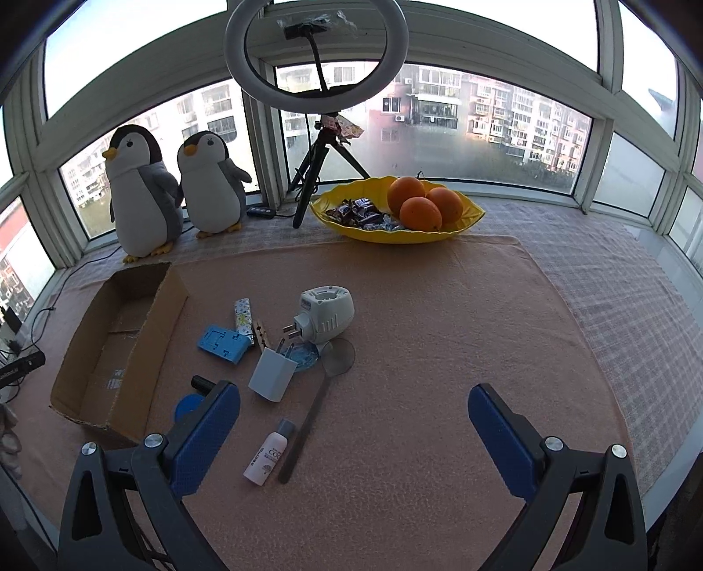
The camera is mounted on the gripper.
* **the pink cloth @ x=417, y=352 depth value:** 30.3 centimetres
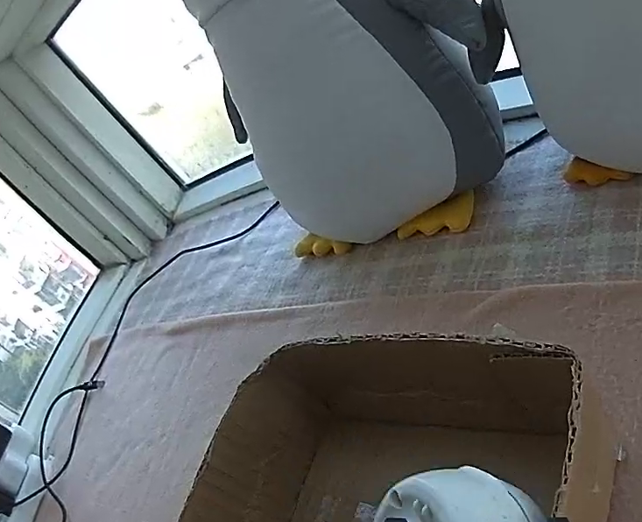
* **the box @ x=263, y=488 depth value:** 25.4 centimetres
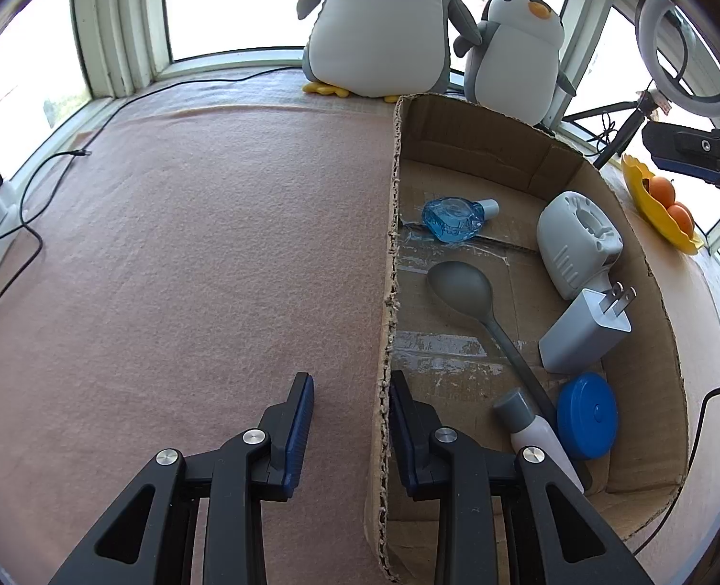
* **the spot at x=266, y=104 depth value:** 26.2 centimetres
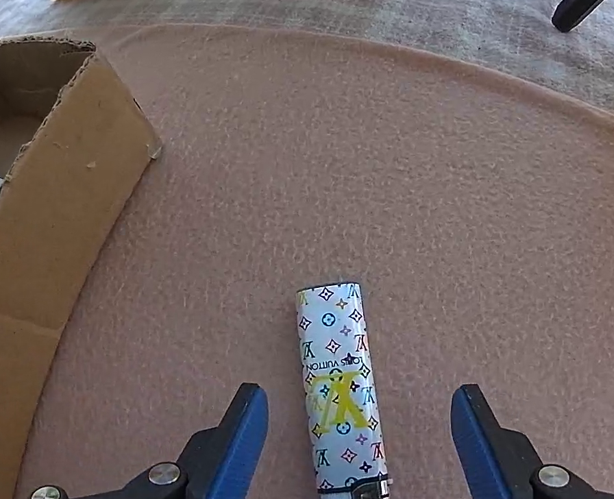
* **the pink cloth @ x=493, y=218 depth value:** 15.2 centimetres
